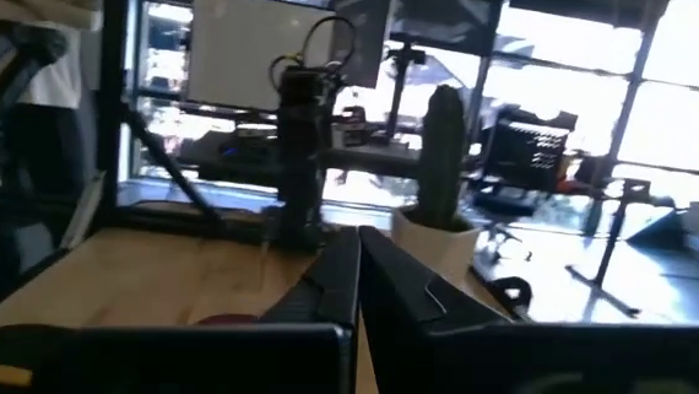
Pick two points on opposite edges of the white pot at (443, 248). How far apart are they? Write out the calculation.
Real size ≈ 12.8 cm
Endpoints: (393, 234), (472, 257)
Apparent size = √((472 − 393)² + (257 − 234)²) = 82 px
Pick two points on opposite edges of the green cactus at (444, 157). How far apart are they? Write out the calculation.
Real size ≈ 6.7 cm
Endpoints: (419, 157), (462, 157)
Apparent size = 462 − 419 = 43 px
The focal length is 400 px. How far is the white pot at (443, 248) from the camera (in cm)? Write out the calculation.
Depth = focal length × real size ÷ apparent size = 400 × 12.8 ÷ 82 = 62.4 cm
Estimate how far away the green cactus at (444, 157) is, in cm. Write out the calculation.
Depth = focal length × real size ÷ apparent size = 400 × 6.7 ÷ 43 = 62.3 cm
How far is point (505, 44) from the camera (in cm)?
353.6
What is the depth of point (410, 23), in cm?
352.1
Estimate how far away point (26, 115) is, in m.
0.795
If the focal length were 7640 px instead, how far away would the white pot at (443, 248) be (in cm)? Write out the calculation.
Depth = focal length × real size ÷ apparent size = 7640 × 12.8 ÷ 82 = 1192.6 cm
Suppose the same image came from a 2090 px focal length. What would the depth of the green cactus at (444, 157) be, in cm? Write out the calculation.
Depth = focal length × real size ÷ apparent size = 2090 × 6.7 ÷ 43 = 325.7 cm
